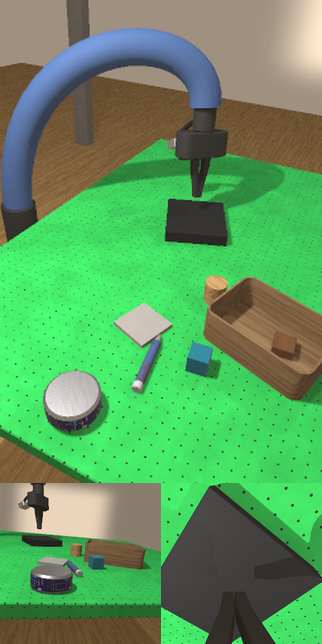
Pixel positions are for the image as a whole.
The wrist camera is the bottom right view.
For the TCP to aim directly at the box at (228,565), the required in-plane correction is 0.4 centimetres to the left and 1.8 centimetres up.
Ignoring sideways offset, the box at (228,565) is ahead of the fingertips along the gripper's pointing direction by 4.0 centimetres.
